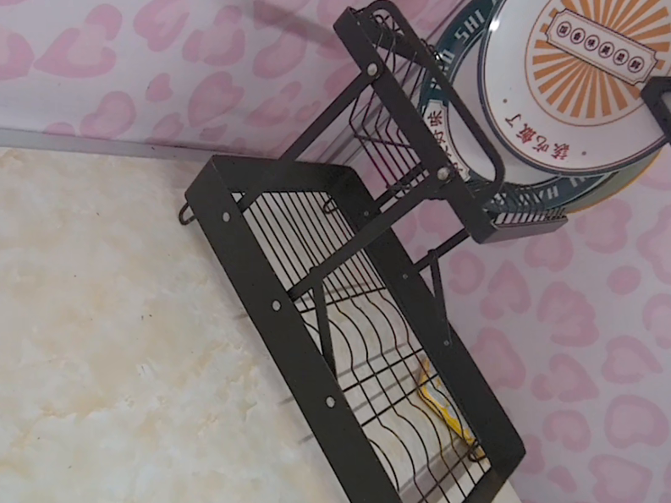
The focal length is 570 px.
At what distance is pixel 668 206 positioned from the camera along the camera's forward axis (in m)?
0.720

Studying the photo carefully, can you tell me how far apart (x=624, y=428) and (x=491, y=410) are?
19.8cm

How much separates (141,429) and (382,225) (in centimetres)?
23.8

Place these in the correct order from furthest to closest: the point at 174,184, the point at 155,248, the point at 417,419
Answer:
the point at 417,419 > the point at 174,184 > the point at 155,248

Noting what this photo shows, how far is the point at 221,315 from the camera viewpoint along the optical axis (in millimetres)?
540

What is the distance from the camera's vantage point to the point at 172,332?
486 millimetres

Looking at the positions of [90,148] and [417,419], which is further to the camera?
[417,419]

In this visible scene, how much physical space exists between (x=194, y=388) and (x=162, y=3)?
1.034 ft

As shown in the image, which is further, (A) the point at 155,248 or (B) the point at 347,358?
(B) the point at 347,358

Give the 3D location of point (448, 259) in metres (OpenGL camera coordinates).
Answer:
(0.161, -0.016, -0.859)

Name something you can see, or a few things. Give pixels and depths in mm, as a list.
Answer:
- held sunburst plate (602, 43): 510 mm

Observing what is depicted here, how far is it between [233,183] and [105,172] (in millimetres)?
123

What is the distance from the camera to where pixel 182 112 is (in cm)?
64.0

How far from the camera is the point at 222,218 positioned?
0.541 meters

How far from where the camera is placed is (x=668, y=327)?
72.1 centimetres

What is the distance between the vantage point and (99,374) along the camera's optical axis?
411 millimetres

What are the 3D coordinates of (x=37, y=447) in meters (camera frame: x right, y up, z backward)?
(-0.197, -0.121, -0.347)

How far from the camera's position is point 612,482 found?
0.752 m
